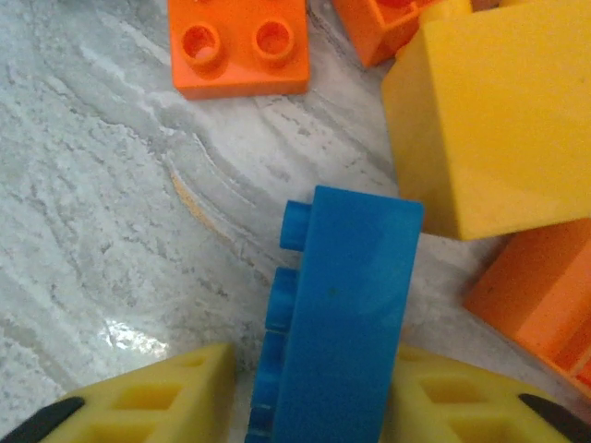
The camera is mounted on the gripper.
Distance from camera to the spot at pixel (339, 330): does it exceed 3 cm? (yes/no) Answer: Yes.
How far is the blue brick @ (345, 305) from where the picture was taken? Answer: Around 6.2 cm.
nearer the camera? the bench @ (92, 231) or the spot at pixel (527, 15) Answer: The spot at pixel (527, 15).
Looking at this photo, is the spot at pixel (386, 338) or the spot at pixel (134, 258) farther from where the picture was taken? Answer: The spot at pixel (134, 258).
closer one? the spot at pixel (548, 39) / the spot at pixel (426, 342) Answer: The spot at pixel (548, 39).
